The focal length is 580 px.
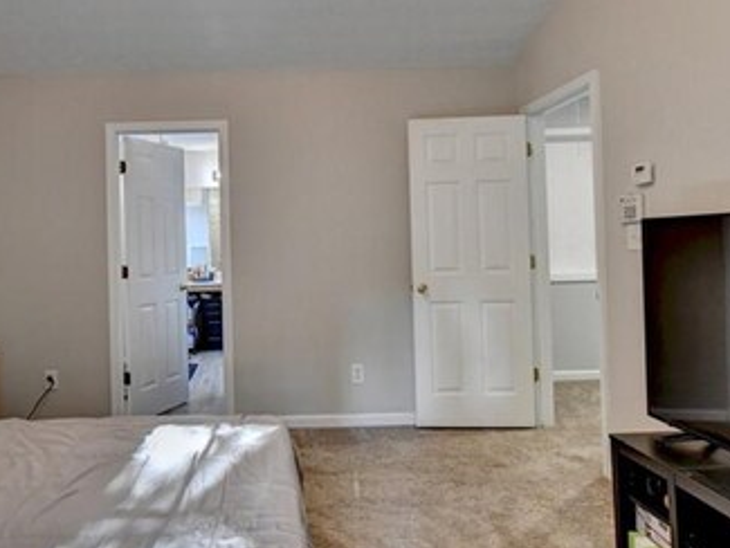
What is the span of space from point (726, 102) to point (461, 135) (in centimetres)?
163

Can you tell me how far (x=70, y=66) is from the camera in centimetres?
336

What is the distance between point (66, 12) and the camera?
9.57 feet

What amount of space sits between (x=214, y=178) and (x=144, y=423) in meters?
5.31

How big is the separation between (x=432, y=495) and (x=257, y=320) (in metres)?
1.51

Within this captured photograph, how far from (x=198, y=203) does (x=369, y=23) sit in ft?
14.3

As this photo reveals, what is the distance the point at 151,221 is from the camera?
391cm

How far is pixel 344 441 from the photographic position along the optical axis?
11.9ft

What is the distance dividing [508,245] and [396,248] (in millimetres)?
675

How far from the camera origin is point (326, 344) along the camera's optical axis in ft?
12.8

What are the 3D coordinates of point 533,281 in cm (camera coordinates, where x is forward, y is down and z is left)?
(396, 3, -99)

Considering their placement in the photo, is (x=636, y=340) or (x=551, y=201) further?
(x=551, y=201)

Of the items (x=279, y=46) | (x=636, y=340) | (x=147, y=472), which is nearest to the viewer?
(x=147, y=472)

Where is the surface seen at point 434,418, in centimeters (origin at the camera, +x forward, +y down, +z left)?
(391, 89, -38)

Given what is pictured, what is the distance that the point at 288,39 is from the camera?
344 centimetres

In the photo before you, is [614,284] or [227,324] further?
[227,324]

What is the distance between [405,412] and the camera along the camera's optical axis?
4.02m

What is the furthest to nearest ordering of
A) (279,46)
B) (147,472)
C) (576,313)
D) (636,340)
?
(576,313)
(279,46)
(636,340)
(147,472)

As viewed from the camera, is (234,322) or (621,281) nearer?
(621,281)

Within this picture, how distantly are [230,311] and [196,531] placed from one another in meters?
2.46

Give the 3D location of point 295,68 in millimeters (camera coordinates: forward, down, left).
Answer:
(3716, -1356, 469)

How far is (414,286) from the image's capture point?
3852 millimetres

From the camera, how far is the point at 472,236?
12.7 feet
